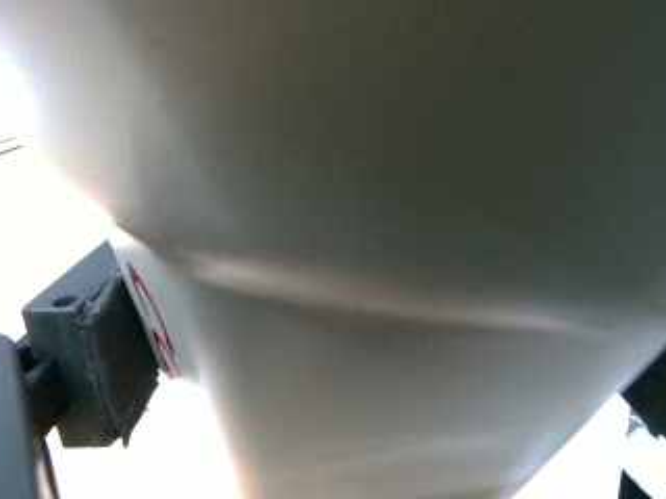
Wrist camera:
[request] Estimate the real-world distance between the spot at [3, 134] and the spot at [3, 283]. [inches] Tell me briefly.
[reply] About 4.4 inches, straight-line.
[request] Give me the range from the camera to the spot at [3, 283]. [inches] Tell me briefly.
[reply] About 6.8 inches from the camera.
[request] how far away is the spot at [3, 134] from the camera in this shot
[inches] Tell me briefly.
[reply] Roughly 9.4 inches.
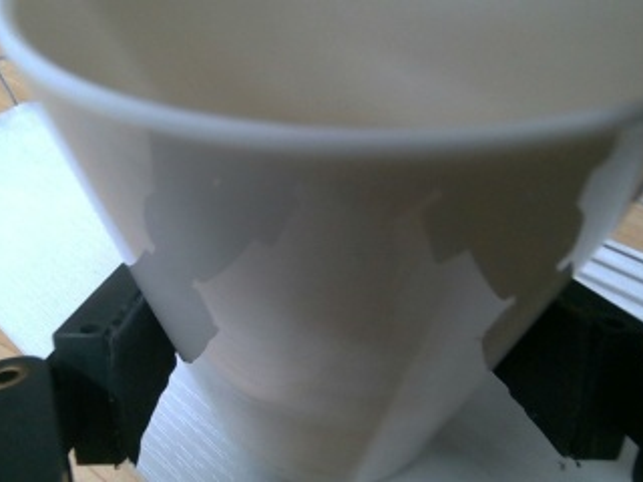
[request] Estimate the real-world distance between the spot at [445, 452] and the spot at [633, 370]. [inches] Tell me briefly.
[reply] About 2.2 inches, straight-line.
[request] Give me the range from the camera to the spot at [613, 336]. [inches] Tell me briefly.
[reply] About 2.6 inches from the camera.
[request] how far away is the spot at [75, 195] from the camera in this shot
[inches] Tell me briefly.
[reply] Roughly 6.5 inches.
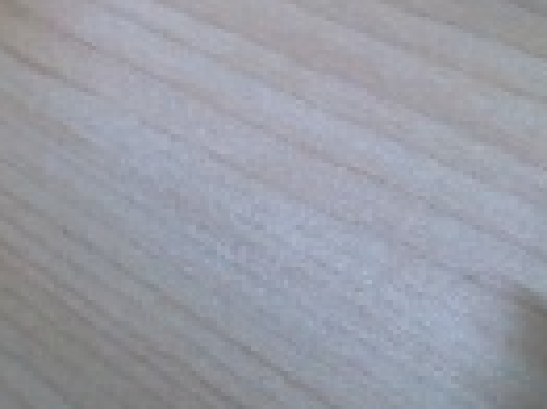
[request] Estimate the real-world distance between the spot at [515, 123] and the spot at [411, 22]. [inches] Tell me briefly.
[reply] About 0.7 inches, straight-line.
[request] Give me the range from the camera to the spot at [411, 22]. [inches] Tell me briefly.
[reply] About 4.9 inches from the camera.
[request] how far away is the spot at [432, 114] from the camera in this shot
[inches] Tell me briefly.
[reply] Roughly 4.7 inches.
